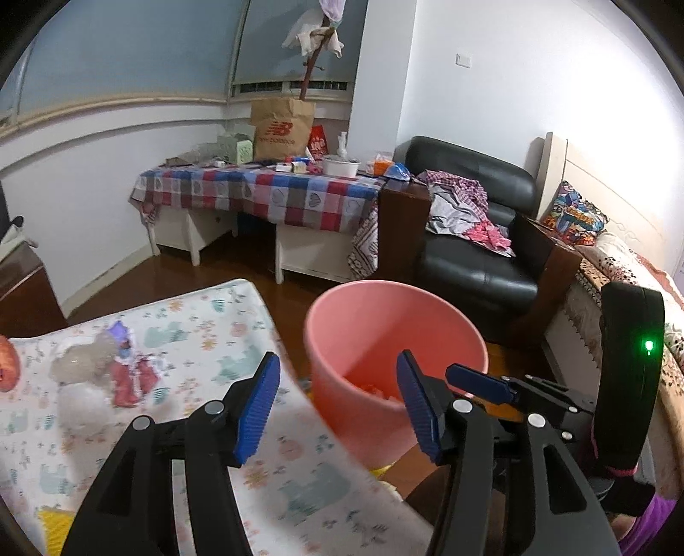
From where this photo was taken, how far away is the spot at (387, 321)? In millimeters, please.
around 415 mm
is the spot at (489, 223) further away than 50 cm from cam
yep
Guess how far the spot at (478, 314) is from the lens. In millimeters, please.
around 998 mm
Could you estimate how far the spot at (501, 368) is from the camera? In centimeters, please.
around 93.8 cm
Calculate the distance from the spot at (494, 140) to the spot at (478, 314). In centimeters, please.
around 109.8 cm
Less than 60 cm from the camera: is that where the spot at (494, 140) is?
nope
